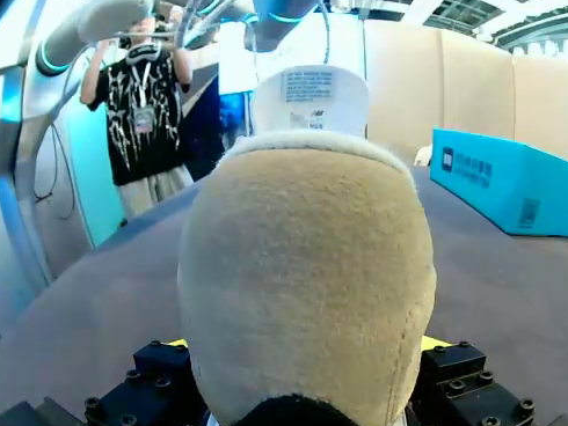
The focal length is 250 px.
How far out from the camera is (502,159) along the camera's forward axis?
261 millimetres

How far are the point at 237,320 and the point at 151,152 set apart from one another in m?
1.091

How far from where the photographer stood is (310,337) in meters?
0.045

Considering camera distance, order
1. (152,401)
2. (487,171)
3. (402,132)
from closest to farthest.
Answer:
(152,401)
(487,171)
(402,132)

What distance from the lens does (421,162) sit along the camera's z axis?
1612mm

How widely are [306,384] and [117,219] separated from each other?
102.41 inches

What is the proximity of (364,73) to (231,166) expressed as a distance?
1.995 metres

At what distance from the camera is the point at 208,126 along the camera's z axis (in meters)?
1.868

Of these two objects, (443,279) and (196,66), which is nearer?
(443,279)

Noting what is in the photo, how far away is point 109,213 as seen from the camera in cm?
193.4

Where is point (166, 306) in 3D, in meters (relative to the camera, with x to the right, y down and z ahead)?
(-0.104, 0.076, 0.182)

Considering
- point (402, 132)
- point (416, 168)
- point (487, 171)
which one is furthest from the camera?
point (402, 132)

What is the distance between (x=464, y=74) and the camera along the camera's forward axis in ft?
4.432

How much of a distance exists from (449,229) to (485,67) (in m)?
2.157

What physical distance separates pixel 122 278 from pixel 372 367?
0.273m

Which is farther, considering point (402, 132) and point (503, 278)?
point (402, 132)

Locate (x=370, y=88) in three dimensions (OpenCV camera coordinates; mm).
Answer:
(639, -999, 1654)

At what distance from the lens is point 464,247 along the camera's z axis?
0.768ft

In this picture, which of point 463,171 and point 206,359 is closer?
point 206,359

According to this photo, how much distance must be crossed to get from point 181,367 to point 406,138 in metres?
2.053

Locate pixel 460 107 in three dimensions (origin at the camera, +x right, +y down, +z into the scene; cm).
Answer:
(138.8, -92.8, 147.1)

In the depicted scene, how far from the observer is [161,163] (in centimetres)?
98.0

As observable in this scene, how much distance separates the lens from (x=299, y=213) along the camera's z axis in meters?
0.050
